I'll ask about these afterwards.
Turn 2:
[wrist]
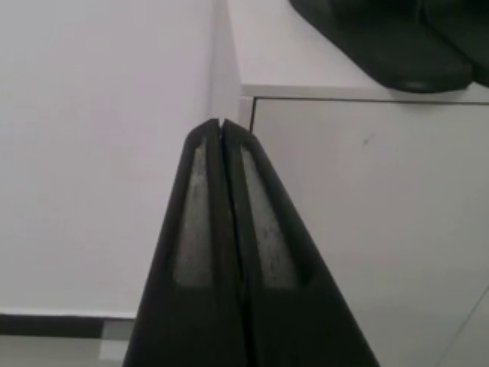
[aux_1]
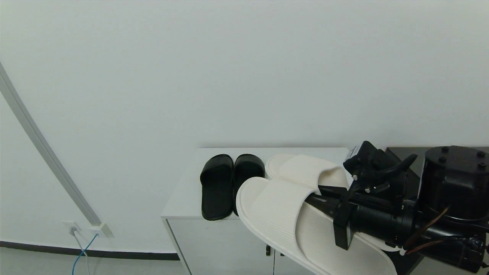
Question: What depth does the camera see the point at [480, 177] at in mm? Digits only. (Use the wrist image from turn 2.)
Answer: 340

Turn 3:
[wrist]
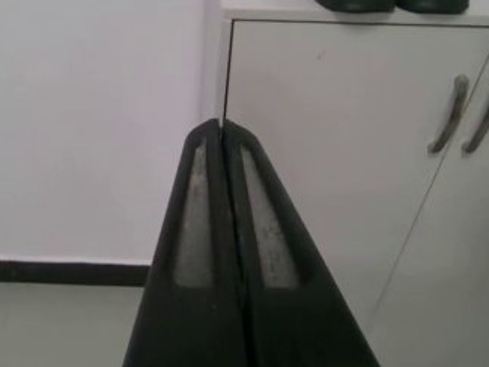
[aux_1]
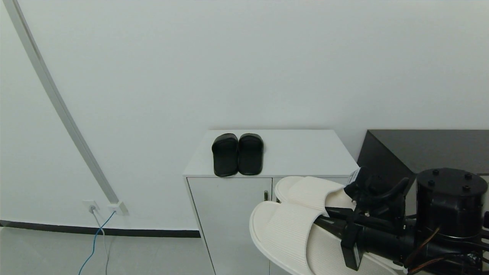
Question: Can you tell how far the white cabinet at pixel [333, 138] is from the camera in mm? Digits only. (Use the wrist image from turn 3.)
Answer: 451

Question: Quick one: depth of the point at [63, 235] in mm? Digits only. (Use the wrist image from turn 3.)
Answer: 811

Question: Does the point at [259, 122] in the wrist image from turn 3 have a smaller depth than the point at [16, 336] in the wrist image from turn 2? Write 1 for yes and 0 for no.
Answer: 1

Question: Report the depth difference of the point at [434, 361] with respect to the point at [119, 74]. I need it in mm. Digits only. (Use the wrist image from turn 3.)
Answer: 114

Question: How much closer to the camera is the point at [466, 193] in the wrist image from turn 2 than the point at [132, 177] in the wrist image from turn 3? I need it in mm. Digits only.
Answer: 397

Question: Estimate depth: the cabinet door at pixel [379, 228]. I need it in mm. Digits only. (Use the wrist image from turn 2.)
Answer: 361

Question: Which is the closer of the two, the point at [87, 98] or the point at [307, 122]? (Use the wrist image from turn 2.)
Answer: point at [307, 122]

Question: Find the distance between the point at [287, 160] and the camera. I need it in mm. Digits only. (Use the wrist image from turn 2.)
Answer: 307

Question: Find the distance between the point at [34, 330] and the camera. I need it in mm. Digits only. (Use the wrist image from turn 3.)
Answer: 815

